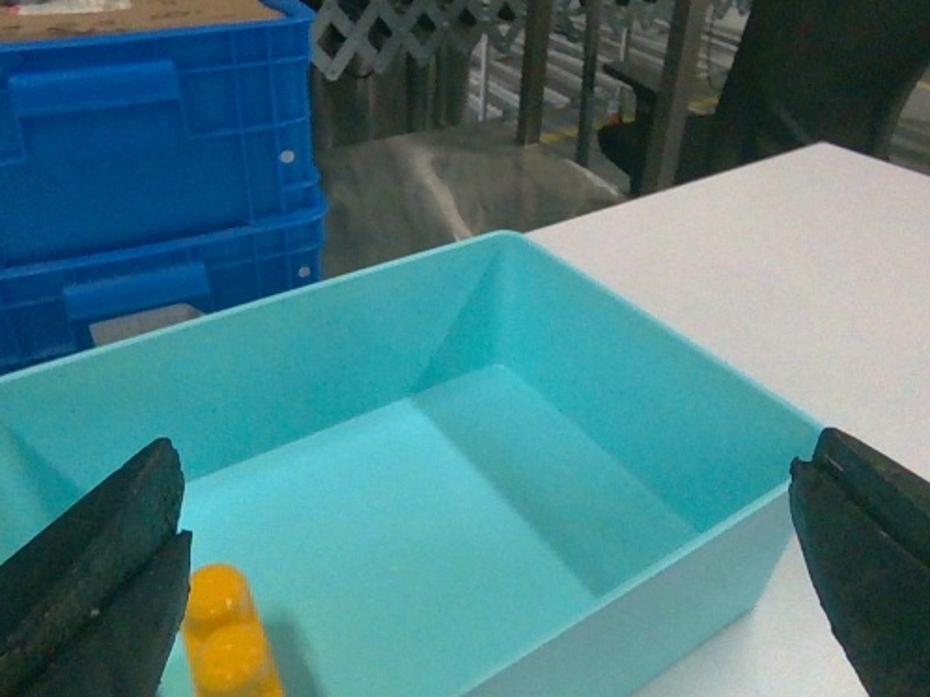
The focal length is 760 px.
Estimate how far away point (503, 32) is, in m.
1.700
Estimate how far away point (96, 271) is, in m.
0.566
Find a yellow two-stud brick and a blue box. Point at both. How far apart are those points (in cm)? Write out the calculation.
Yellow two-stud brick: pixel (234, 653), depth ≈ 27.5 cm
Blue box: pixel (249, 326), depth ≈ 40.8 cm
Difference in the image plane ≈ 11.4 cm
Depth difference = 40.8 − 27.5 = 13.3 cm
Total distance = √(difference in the image plane² + depth difference²) = √(11.4² + 13.3²) = 17.5 cm
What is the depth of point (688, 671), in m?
0.335
